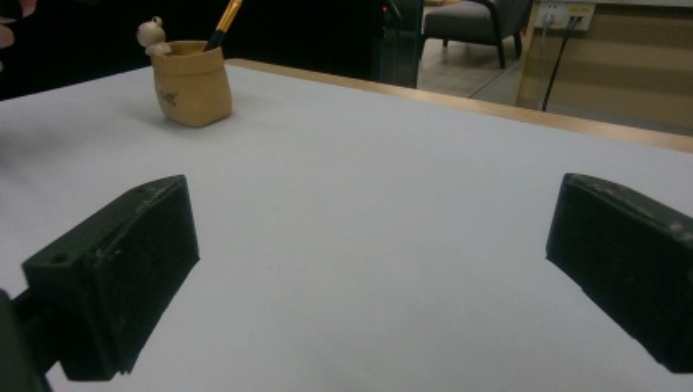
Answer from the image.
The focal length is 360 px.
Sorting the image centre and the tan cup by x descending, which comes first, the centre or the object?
the centre
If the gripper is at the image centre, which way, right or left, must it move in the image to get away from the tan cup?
right
